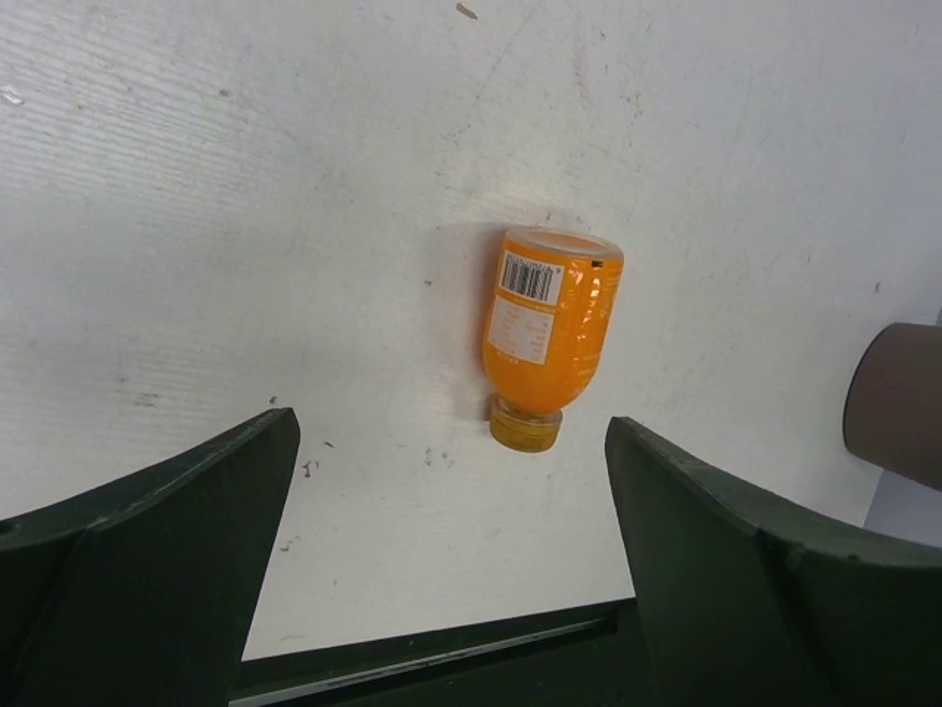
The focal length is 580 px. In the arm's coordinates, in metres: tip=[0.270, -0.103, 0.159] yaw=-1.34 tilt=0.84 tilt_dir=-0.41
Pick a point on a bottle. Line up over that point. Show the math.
Bottle: at (557, 279)
Spot straight below the gripper: (286, 330)
Gap right in the picture ≈ 0.111 m
Gap up in the picture ≈ 0.024 m
Picture right, in the arm's axes = (cos(yaw), sin(yaw)) = (cos(-1.34), sin(-1.34)) = (0.229, -0.973)
Picture up, in the arm's axes = (-sin(yaw), cos(yaw)) = (0.973, 0.229)
Move = gap right × picture right + gap up × picture up = 0.111 × (0.229, -0.973) + 0.024 × (0.973, 0.229) = (0.049, -0.103) m
Goal = tip + move = (0.270, -0.103) + (0.049, -0.103) = (0.319, -0.206) m
Length of the move = √(0.049² + (-0.103)²) = 0.114 m
Already lined up (within 0.02 m)? 0.114 ≥ 0.02, so no
